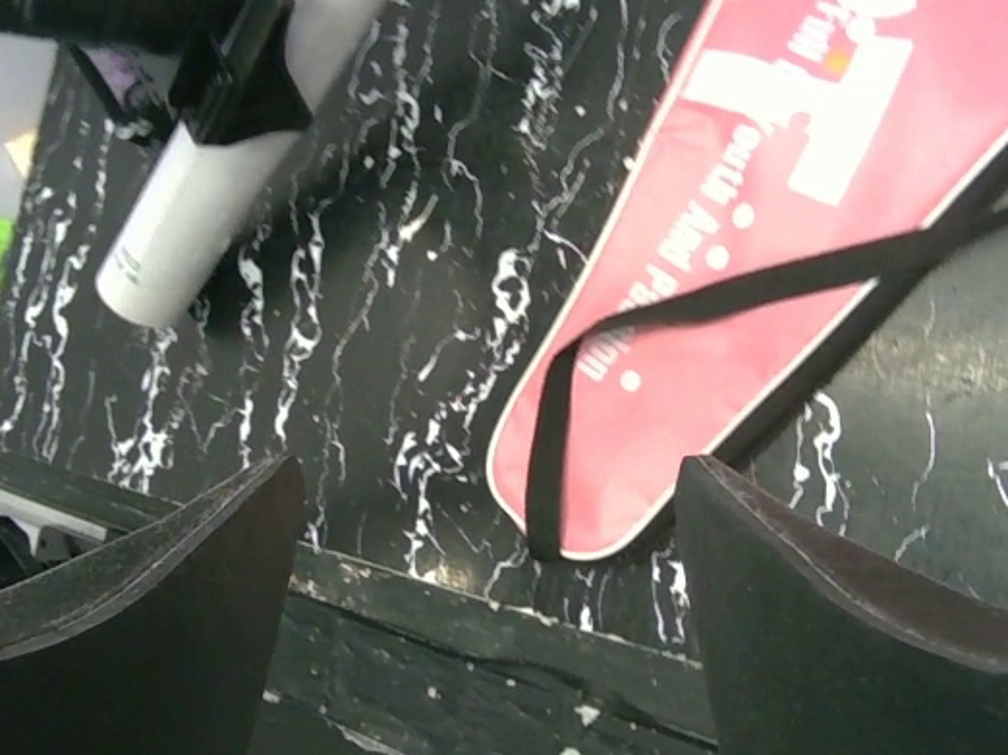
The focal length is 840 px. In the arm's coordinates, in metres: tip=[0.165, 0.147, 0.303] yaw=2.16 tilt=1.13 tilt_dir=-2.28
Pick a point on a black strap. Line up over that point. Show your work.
Black strap: at (895, 257)
Where the gripper would land: (797, 512)
Error right in the image ~ 0.052 m
Error up in the image ~ 0.114 m
Image right, in the arm's axes = (cos(yaw), sin(yaw)) = (cos(2.16), sin(2.16)) = (-0.556, 0.831)
Image up, in the arm's axes = (-sin(yaw), cos(yaw)) = (-0.831, -0.556)
Move = error right * image right + error up * image up = 0.052 * (-0.556, 0.831) + 0.114 * (-0.831, -0.556) = (-0.124, -0.020) m
Target = tip + move = (0.165, 0.147) + (-0.124, -0.020) = (0.041, 0.127) m
Distance to move = sqrt((-0.124)**2 + (-0.020)**2) = 0.126 m
Lined up already (within 0.02 m)? 0.126 >= 0.02, so no
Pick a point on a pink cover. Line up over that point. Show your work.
Pink cover: at (906, 16)
Where the gripper would land: (797, 512)
Error right in the image ~ 0.067 m
Error up in the image ~ 0.232 m
Image right, in the arm's axes = (cos(yaw), sin(yaw)) = (cos(2.16), sin(2.16)) = (-0.556, 0.831)
Image up, in the arm's axes = (-sin(yaw), cos(yaw)) = (-0.831, -0.556)
Move = error right * image right + error up * image up = 0.067 * (-0.556, 0.831) + 0.232 * (-0.831, -0.556) = (-0.230, -0.073) m
Target = tip + move = (0.165, 0.147) + (-0.230, -0.073) = (-0.065, 0.074) m
Distance to move = sqrt((-0.230)**2 + (-0.073)**2) = 0.241 m
Lined up already (within 0.02 m)? 0.241 >= 0.02, so no
